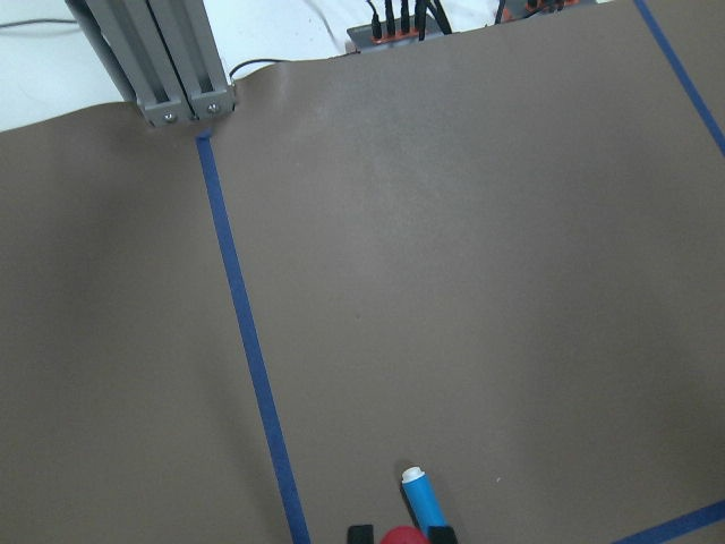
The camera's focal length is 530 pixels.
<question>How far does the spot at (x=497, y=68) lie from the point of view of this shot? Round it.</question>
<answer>44 cm</answer>
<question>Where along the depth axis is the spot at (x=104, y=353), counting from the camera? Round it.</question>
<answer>35 cm</answer>
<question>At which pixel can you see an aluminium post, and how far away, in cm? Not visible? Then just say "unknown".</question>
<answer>(x=160, y=58), 34 cm</answer>
